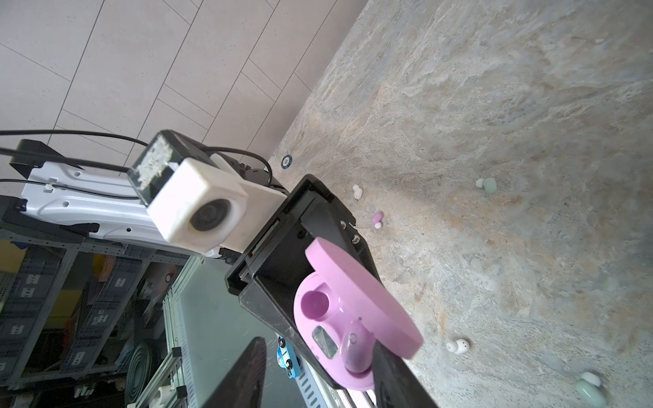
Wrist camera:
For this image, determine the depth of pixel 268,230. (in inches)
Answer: around 6.5 inches
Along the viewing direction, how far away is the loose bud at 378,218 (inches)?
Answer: around 16.5 inches
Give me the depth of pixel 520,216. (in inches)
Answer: around 11.9 inches
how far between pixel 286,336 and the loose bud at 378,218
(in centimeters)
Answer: around 32.3 centimeters
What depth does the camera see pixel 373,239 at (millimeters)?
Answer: around 427 millimeters
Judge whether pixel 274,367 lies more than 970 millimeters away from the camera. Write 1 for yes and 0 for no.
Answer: 0
